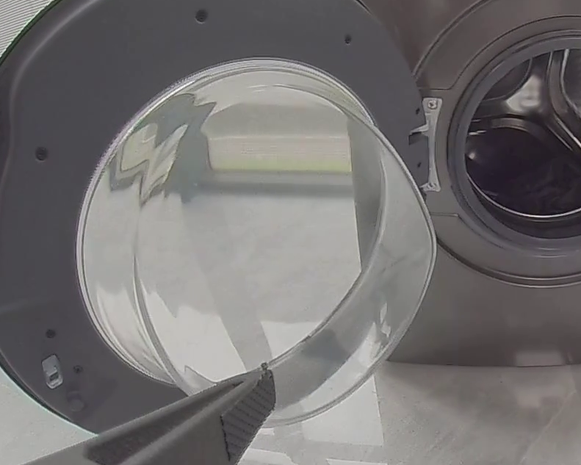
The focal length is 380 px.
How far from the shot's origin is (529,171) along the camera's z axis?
1.871ft

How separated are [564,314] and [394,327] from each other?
39.2 centimetres

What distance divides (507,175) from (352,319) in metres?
0.421

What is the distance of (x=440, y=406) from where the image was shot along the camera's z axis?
2.072ft

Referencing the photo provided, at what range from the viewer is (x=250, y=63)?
26.9cm

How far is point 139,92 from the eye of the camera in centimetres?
23.9

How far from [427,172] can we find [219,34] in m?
0.289

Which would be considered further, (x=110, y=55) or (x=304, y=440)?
(x=304, y=440)

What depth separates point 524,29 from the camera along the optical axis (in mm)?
333

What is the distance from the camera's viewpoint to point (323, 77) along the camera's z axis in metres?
0.307

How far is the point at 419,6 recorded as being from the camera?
36.3 cm

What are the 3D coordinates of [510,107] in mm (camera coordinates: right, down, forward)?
(394, -232, 596)

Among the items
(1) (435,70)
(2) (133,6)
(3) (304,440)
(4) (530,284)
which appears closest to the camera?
(2) (133,6)

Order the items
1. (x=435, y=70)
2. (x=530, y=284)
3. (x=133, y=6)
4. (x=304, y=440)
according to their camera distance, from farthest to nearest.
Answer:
(x=304, y=440) → (x=530, y=284) → (x=435, y=70) → (x=133, y=6)

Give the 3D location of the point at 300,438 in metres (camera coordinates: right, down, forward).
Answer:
(-0.004, 0.356, 0.653)

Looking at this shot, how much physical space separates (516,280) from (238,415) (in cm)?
54.9

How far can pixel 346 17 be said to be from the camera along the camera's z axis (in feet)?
0.949

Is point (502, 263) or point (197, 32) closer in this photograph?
point (197, 32)

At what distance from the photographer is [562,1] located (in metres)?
0.296

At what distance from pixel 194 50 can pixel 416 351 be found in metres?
0.622

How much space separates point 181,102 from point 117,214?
84 millimetres

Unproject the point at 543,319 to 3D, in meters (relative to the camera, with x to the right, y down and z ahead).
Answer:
(0.408, 0.162, 0.542)
